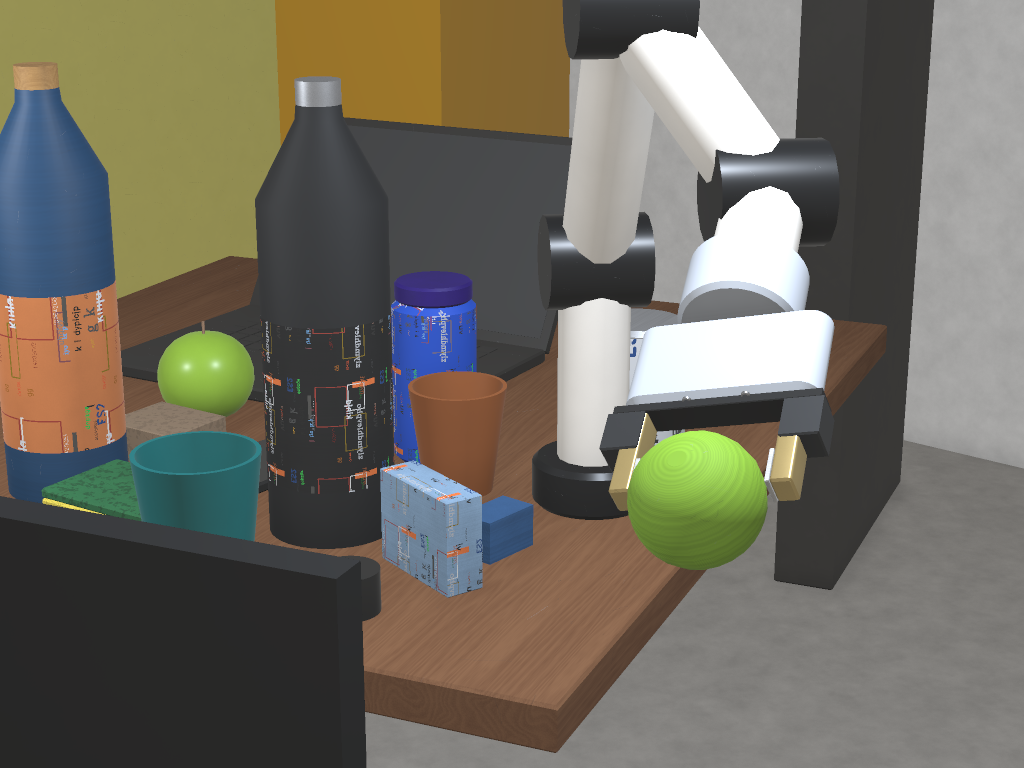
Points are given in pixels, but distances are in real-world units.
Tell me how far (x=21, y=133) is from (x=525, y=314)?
1.833 feet

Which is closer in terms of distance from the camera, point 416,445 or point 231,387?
point 416,445

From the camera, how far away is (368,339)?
44.86 inches

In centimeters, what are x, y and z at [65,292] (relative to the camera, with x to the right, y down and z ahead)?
(-31.2, -6.4, 120.5)

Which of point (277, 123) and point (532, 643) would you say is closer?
point (532, 643)

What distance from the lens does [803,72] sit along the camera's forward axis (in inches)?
117.84

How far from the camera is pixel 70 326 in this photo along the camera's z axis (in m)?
1.213

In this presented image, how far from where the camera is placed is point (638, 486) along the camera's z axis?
0.888 meters

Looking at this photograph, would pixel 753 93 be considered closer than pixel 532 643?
No

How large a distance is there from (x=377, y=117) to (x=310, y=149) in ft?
6.921

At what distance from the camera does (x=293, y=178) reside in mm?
1108

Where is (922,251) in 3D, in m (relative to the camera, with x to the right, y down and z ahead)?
(0.933, -0.301, 3.920)

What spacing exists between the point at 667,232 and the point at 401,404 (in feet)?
10.262

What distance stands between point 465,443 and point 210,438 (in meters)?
0.218

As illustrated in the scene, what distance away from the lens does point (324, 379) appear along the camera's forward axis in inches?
44.65

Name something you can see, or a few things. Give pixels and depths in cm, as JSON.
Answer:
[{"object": "block", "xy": [505, 528], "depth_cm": 114.9}, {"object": "bottle", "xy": [324, 329], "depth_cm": 112.4}]

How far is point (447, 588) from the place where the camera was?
1.091m

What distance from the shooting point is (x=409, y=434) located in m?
1.313
